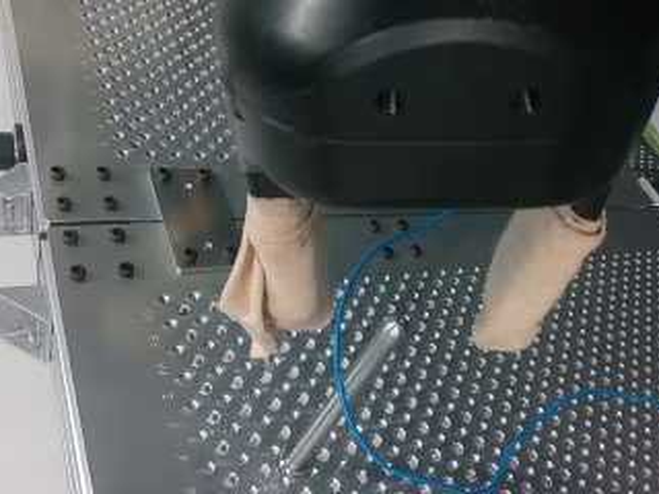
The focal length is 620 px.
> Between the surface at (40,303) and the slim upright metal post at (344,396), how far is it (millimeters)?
I get 223 millimeters.
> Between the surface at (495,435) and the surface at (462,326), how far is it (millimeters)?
I get 95 millimeters.
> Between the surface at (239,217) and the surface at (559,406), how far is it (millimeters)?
I get 298 millimeters.
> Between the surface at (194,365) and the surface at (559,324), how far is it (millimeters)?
I get 331 millimeters.
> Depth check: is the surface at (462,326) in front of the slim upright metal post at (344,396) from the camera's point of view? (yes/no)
no
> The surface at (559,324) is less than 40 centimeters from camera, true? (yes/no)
no
